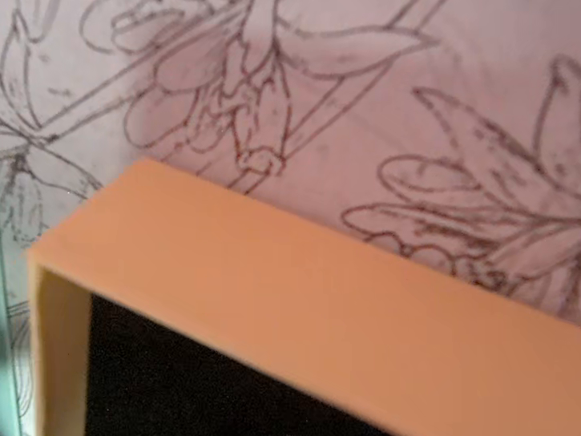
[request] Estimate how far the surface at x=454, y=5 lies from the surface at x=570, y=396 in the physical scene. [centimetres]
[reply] ~4.6 centimetres
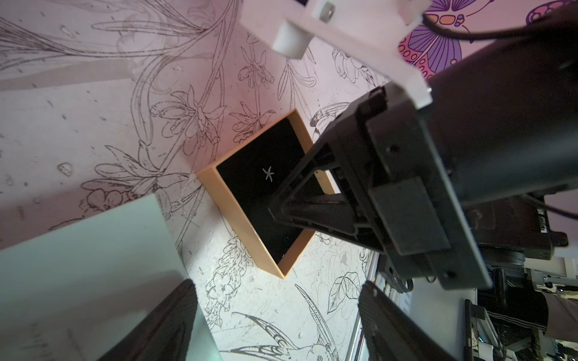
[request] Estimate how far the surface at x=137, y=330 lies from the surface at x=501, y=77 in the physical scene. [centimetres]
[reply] ~14.5 centimetres
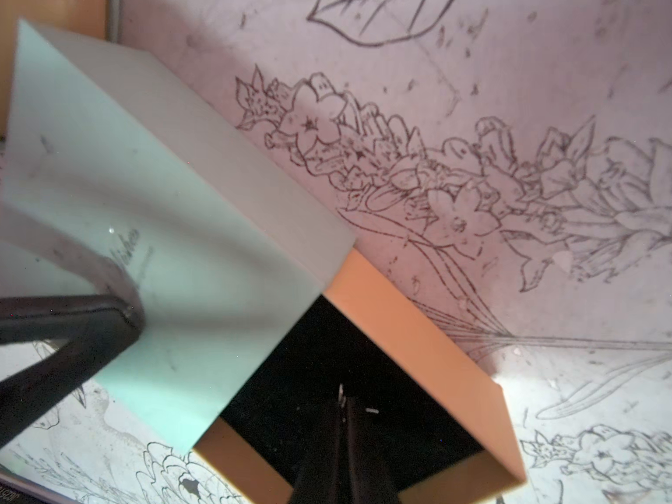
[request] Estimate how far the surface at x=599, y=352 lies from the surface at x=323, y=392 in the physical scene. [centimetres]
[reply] ~8.9 centimetres
